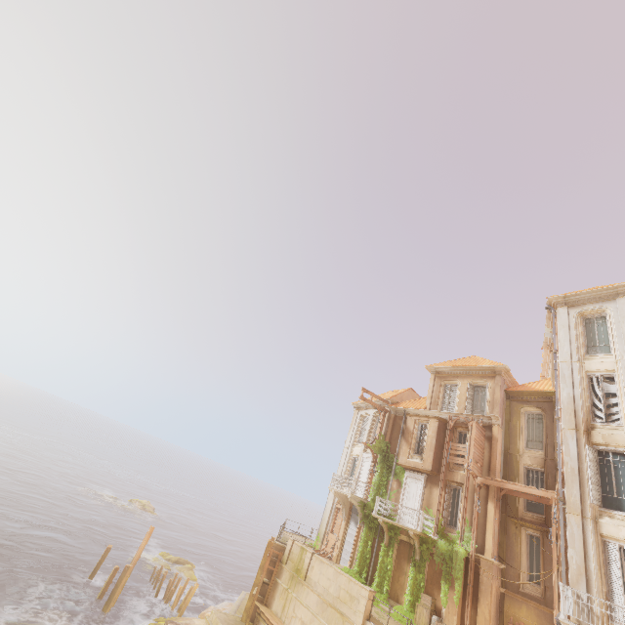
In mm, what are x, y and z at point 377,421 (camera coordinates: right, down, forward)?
(6111, 10246, 29406)

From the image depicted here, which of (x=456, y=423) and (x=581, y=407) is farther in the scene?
(x=456, y=423)

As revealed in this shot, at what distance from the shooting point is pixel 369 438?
28.6 metres

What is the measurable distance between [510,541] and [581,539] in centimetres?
724

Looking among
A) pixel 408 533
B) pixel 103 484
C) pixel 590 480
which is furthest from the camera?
pixel 103 484

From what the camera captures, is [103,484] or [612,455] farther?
[103,484]

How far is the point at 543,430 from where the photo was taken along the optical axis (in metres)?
21.4

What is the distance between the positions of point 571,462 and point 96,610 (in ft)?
110

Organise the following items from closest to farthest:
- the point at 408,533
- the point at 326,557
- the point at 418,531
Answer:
the point at 418,531
the point at 408,533
the point at 326,557

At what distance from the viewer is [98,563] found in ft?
84.9

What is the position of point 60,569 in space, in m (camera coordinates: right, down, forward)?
(-21.79, 22.21, 26.97)

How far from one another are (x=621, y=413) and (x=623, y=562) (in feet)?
20.3

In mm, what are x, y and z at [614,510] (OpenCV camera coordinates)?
(13087, 8563, 13531)

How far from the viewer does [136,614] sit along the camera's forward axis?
25.1 meters

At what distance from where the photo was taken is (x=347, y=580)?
17344 millimetres

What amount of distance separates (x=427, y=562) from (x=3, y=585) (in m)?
29.4

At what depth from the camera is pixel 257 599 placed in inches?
823

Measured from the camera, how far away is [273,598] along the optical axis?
806 inches

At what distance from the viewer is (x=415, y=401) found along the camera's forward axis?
27281mm

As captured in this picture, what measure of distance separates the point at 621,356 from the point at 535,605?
551 inches

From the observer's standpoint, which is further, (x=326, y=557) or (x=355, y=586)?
(x=326, y=557)

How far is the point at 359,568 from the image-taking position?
2166 centimetres

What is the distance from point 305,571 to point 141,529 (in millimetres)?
39830
